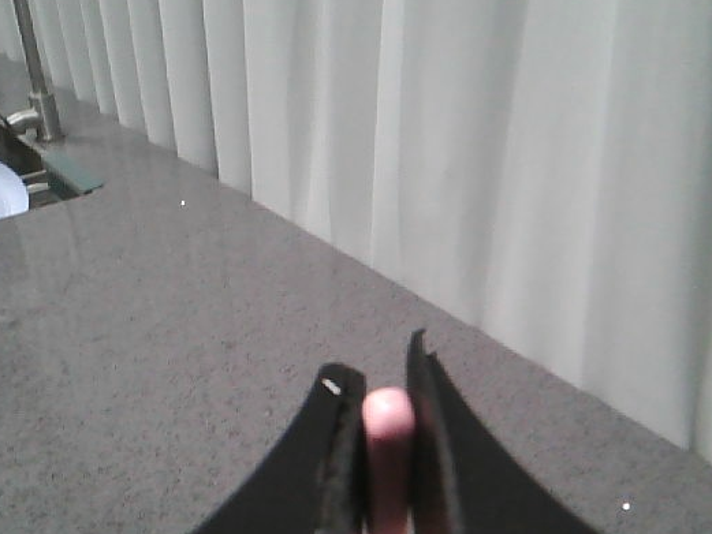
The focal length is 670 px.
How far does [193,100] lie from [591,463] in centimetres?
84.7

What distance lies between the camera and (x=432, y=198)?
2.526ft

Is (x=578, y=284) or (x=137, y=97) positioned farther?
(x=137, y=97)

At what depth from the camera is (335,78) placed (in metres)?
0.831

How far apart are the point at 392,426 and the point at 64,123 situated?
4.750 ft

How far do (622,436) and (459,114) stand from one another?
35.5 centimetres

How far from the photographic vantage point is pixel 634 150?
1.840 feet

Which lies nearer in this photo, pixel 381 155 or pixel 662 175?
pixel 662 175

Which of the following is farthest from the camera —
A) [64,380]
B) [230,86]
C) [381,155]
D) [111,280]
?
[230,86]

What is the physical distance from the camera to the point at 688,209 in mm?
542

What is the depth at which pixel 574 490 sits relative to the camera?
59.8 centimetres

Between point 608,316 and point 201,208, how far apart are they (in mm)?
648

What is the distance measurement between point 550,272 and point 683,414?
0.575ft

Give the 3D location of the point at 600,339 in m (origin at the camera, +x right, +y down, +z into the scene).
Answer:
(0.241, 0.071, 0.665)

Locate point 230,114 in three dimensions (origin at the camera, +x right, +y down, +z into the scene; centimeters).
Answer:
(-20.0, -24.3, 106.3)

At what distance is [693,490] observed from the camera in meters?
0.599

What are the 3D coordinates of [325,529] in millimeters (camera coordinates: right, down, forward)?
(-3, 26, 70)

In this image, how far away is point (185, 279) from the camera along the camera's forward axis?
879 millimetres

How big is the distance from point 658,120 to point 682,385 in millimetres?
243

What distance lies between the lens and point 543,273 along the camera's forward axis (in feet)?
2.263

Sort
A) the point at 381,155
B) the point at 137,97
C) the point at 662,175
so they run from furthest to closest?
the point at 137,97 > the point at 381,155 > the point at 662,175

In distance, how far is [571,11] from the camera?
565 mm
